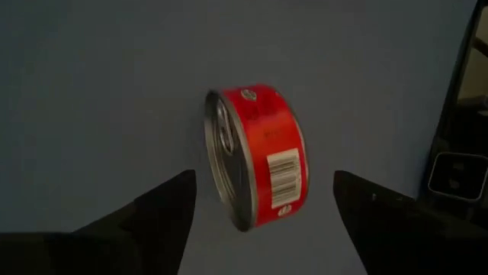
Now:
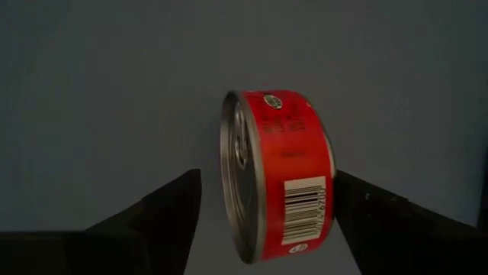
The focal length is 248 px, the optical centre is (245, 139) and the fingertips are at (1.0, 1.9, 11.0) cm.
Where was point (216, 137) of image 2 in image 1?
[201, 134]
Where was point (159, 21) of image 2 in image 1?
[160, 21]
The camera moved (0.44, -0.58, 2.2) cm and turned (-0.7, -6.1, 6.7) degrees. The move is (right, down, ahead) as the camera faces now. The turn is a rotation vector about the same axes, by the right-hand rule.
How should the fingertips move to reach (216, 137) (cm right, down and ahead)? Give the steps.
In image 1: (201, 134)
Lens distortion: small, but the parallax is too slight for a reliable depth
Estimated depth ≈ 16.7 cm
Right of the camera = (x - centre x) × depth / focal length = (216 - 245) × 16.7 / 248 = -2.0 cm
Down from the camera = (y - centre y) × depth / focal length = (137 - 139) × 16.7 / 248 = -0.1 cm
Offset = (right, down, depth) - fingertips = (-2.0, -0.1, 16.7) - (1.0, 1.9, 11.0) = (-3.0, -2.0, 5.7) cm
Between the fingers? no
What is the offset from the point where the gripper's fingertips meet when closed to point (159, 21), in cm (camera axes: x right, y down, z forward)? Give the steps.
In image 1: (160, 21)
Lens distortion: small
Without the rotation = (160, 21) rotated by (0.7, 6.1, -6.7) degrees = (175, 30)
Parallax in x = 175 - 159 = 16 px
Pixels from centre = 175 - 245 = -70 px
Depth = (focal length × move right - pixels from centre × move ahead) / parallax = (248 × 0.44 - (-70) × 2.2) / 16 = (109.12 - (-154)) / 16 = 263.12 / 16 = 16.4 cm
Right of the camera = (x - centre x) × depth / focal length = (159 - 245) × 16.4 / 248 = -5.7 cm
Down from the camera = (y - centre y) × depth / focal length = (21 - 139) × 16.4 / 248 = -7.8 cm
Offset = (right, down, depth) - fingertips = (-5.7, -7.8, 16.4) - (1.0, 1.9, 11.0) = (-6.7, -9.7, 5.4) cm
Between the fingers? no
